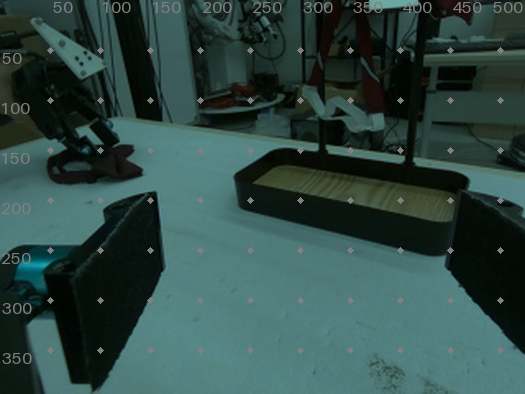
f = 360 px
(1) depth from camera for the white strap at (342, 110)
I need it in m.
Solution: 0.31m
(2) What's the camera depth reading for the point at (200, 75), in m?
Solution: 2.99m
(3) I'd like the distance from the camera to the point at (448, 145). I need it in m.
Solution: 2.19m
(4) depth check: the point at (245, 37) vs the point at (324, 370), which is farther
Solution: the point at (245, 37)
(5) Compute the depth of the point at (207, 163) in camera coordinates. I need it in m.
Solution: 0.46m
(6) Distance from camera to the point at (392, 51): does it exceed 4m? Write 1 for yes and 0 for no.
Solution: 0
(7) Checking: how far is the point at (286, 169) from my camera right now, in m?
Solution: 0.40m
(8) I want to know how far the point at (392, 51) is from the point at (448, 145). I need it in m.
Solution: 1.02m
